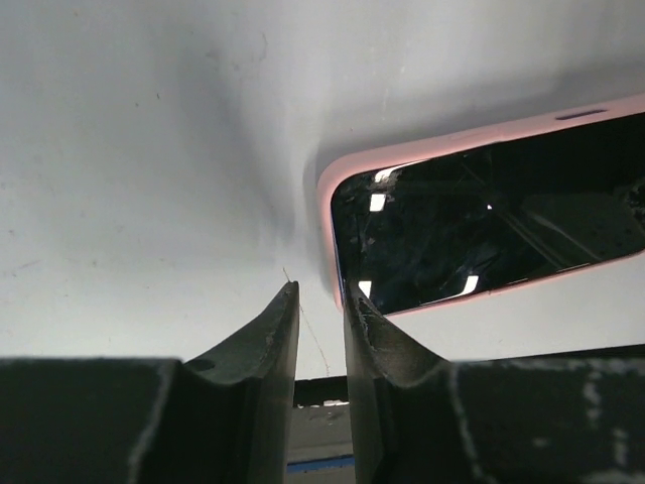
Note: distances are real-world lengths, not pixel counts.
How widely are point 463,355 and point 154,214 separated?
0.559ft

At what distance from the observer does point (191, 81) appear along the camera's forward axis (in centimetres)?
11.8

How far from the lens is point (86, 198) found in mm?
131

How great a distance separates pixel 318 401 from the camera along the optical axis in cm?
21.0

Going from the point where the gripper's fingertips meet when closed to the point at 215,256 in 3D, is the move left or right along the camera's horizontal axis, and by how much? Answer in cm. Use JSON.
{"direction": "left", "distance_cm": 4.1}

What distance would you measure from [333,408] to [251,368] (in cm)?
15.9

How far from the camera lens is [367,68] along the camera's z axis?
0.408 ft

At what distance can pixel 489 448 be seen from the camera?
0.03 meters

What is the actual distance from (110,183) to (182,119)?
1.31 inches

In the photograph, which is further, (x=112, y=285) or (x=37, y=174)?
(x=112, y=285)

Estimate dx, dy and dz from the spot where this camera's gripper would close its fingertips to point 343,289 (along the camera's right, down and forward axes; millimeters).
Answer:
(9, 0, 7)

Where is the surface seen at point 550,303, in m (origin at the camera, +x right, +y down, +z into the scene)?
(0.116, 0.030, 0.202)

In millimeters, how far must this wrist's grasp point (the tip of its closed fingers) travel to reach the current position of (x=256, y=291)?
31

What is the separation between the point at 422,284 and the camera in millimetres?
164

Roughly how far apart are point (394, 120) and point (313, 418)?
163 millimetres

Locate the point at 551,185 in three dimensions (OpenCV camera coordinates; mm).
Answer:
(86, -23, 148)

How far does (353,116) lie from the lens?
0.433 feet

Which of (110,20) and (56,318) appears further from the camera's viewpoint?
(56,318)

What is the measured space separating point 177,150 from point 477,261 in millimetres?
123

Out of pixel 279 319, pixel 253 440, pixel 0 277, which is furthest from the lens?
pixel 0 277

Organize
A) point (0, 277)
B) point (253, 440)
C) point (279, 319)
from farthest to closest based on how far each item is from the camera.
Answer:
point (0, 277), point (279, 319), point (253, 440)

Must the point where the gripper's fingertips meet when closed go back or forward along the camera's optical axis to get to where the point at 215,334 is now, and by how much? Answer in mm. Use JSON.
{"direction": "forward", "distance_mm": 23}

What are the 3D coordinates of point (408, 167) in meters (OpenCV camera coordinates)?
(0.028, -0.026, 0.133)

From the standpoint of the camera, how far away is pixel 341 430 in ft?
0.74

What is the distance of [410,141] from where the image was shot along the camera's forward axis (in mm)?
141

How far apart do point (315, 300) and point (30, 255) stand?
0.354 feet
